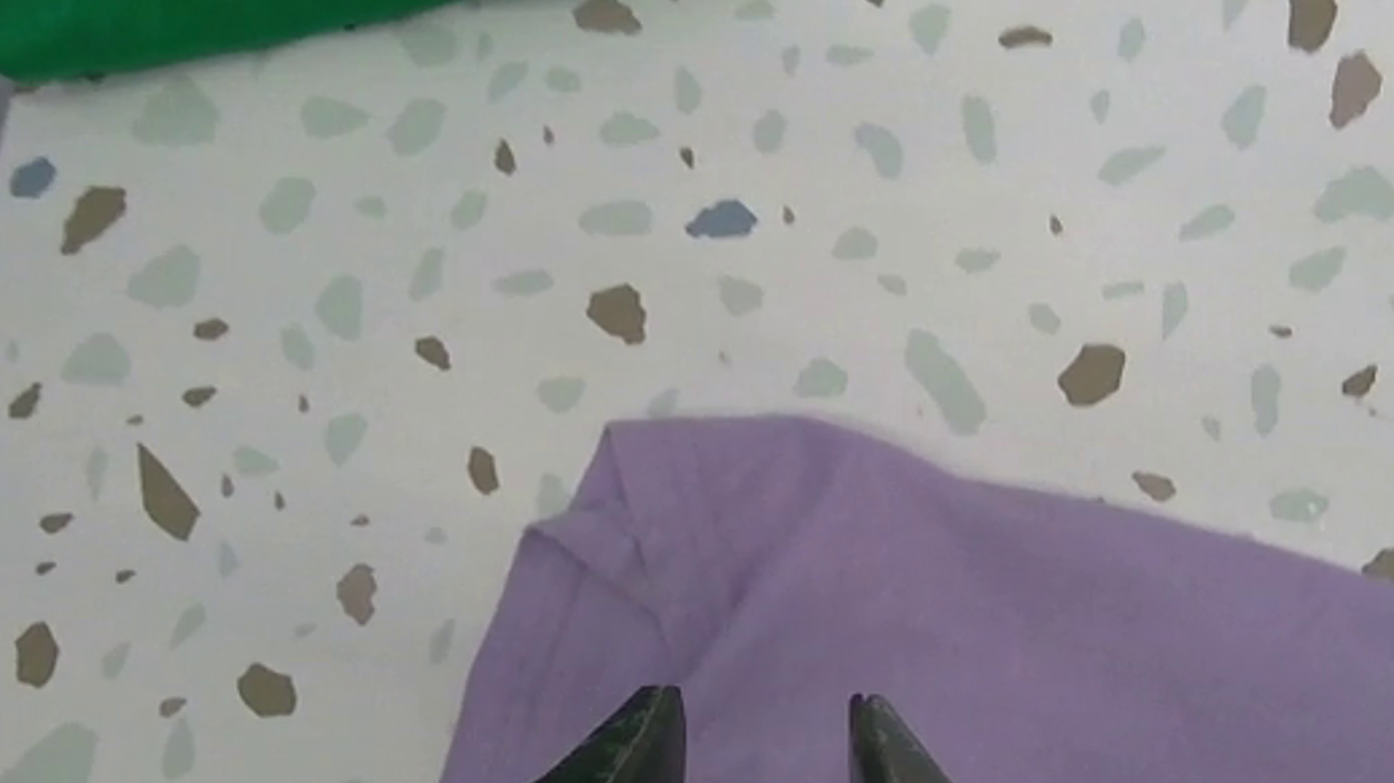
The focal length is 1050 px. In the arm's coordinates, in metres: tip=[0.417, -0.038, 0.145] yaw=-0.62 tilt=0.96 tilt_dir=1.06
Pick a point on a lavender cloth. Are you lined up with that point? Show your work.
Lavender cloth: pixel (1244, 733)
Spot straight below the gripper: (858, 690)
Gap right in the picture: about 0.097 m
Gap up in the picture: about -0.010 m
Picture right, in the arm's axes = (cos(yaw), sin(yaw)) = (cos(-0.62), sin(-0.62)) = (0.814, -0.581)
Picture up, in the arm's axes = (-sin(yaw), cos(yaw)) = (0.581, 0.814)
Move = gap right * picture right + gap up * picture up = 0.097 * (0.814, -0.581) + (-0.010) * (0.581, 0.814) = (0.073, -0.064) m
Target = tip + move = (0.417, -0.038) + (0.073, -0.064) = (0.490, -0.102) m
Length of the move = sqrt(0.073^2 + (-0.064)^2) = 0.097 m
Lined up (within 0.02 m)? 0.097 >= 0.02, so no
